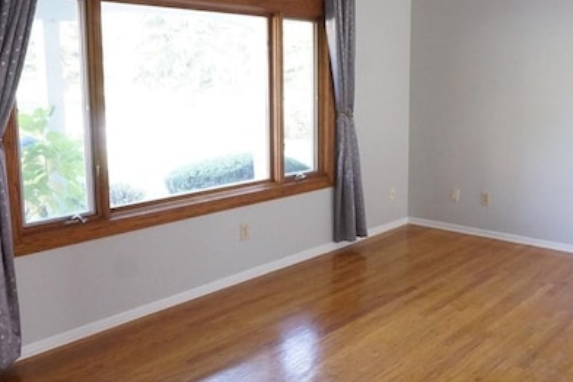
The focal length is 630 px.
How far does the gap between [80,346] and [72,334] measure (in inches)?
3.7

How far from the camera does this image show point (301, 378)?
10.3 ft

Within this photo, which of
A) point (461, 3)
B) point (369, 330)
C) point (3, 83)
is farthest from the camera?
point (461, 3)

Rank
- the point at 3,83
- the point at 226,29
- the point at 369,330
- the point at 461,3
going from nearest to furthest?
the point at 3,83 → the point at 369,330 → the point at 226,29 → the point at 461,3

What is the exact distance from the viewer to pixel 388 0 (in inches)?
216

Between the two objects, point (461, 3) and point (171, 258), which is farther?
point (461, 3)

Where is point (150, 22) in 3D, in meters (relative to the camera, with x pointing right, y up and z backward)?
(-0.83, 1.04, -3.98)

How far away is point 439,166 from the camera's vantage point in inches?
230

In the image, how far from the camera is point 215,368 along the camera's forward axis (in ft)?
10.8

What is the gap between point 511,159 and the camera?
5.33m

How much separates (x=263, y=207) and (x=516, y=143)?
2.30 meters

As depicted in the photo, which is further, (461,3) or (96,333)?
(461,3)

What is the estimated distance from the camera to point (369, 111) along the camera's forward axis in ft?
18.1

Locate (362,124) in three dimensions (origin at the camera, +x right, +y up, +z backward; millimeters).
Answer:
(659, 576, -5442)

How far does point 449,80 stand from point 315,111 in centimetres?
140

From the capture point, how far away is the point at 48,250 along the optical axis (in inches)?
137

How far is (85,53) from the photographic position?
11.8ft

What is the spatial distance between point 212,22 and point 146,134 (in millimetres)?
916

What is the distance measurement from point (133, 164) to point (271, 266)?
133cm

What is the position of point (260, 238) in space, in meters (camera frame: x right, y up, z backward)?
(-0.18, -0.34, -4.66)

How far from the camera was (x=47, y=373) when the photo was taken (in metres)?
3.27

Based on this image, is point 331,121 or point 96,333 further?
point 331,121

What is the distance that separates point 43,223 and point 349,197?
7.98 feet
